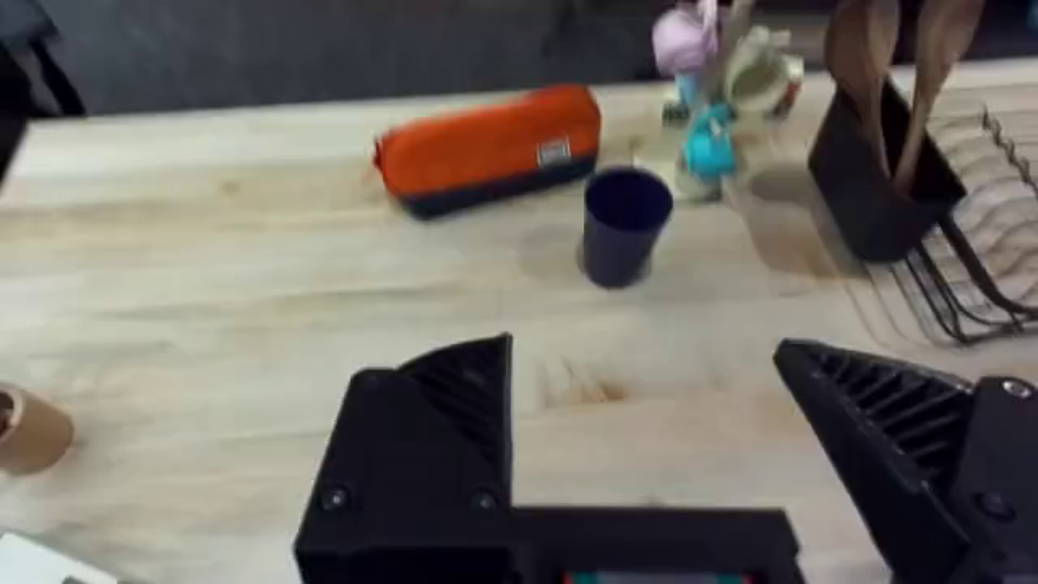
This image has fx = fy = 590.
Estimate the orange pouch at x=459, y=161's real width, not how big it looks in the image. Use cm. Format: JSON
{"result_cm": 9.3}
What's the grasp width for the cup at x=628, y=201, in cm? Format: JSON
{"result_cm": 6.2}
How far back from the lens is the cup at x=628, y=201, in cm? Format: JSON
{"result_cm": 54.4}
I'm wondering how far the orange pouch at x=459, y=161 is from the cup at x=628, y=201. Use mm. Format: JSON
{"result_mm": 168}
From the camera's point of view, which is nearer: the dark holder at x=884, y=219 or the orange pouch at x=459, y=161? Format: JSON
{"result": "dark holder"}
